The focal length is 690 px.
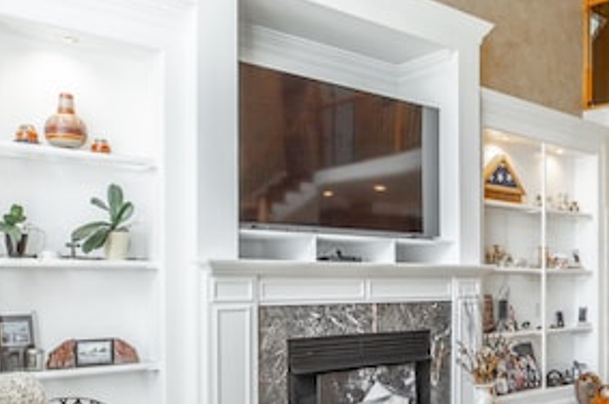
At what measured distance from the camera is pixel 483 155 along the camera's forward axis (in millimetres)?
5508

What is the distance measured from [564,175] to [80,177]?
4.43m

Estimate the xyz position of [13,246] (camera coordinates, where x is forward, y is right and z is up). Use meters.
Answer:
(3.83, -1.39, -0.24)

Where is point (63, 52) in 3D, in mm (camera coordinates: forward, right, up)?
(4205, -1236, 775)

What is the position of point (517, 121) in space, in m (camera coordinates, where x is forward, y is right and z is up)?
(5.81, 1.83, 0.70)

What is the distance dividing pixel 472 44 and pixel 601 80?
11.1 feet

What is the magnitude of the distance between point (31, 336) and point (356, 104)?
237cm

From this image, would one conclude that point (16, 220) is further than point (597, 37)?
No

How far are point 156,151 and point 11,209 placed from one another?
2.56 feet

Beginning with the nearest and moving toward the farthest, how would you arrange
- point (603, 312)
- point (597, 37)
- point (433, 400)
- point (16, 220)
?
point (16, 220)
point (433, 400)
point (603, 312)
point (597, 37)

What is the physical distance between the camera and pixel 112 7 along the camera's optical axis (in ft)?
13.3

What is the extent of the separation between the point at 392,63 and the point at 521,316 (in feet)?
8.33

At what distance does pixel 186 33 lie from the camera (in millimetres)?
4234

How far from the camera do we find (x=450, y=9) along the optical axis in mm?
5061

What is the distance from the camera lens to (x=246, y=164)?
4.28 metres

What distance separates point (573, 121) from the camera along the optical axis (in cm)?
617

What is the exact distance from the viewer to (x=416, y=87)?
18.0ft

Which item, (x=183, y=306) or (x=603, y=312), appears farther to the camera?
(x=603, y=312)

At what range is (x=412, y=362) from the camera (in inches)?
189

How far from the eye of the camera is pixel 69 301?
4.06 meters

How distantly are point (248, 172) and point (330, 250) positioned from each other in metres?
0.89

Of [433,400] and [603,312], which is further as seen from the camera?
[603,312]

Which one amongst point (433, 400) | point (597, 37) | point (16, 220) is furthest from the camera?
point (597, 37)
